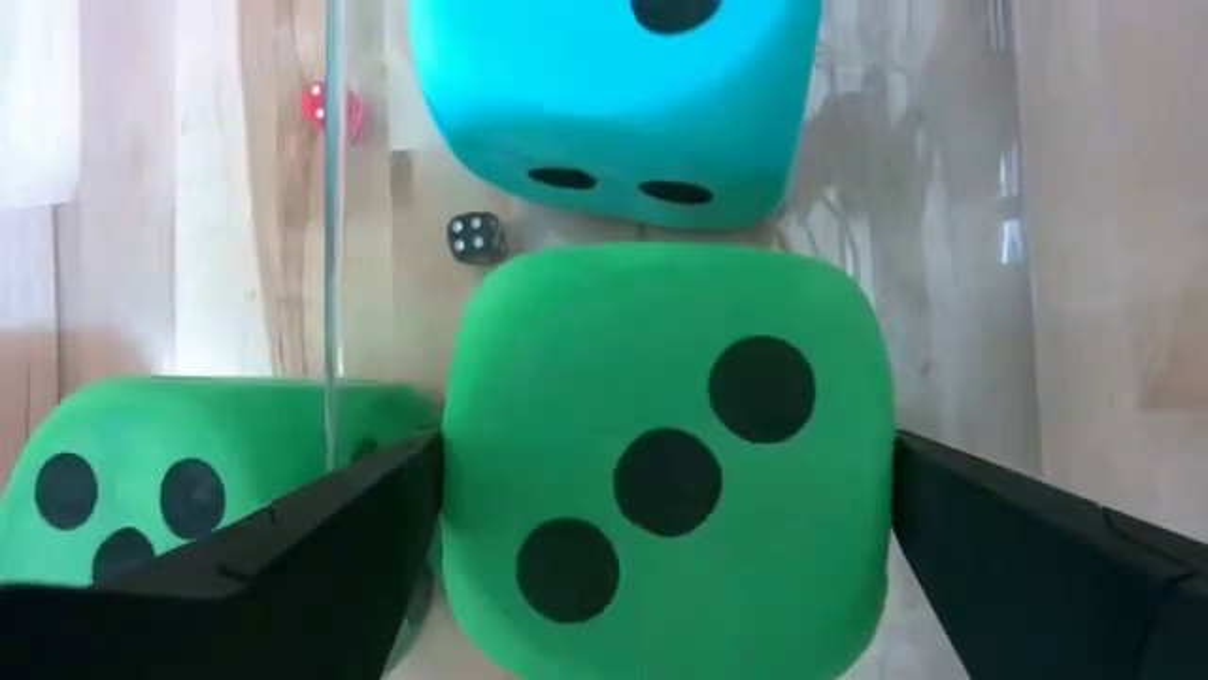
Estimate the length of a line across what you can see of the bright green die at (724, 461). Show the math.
True size ≈ 7.5 cm
Opposite edges: (448, 461), (889, 461)
Size in the image = 889 − 448 = 441 px
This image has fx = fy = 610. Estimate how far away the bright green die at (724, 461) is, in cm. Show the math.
Distance = focal length × true size / size in the image = 610 × 7.5 / 441 = 10.4 cm
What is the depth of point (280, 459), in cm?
12.8
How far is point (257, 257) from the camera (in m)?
0.217
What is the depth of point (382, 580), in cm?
8.3
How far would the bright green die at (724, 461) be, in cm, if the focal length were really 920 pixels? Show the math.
Distance = focal length × true size / size in the image = 920 × 7.5 / 441 = 15.6 cm
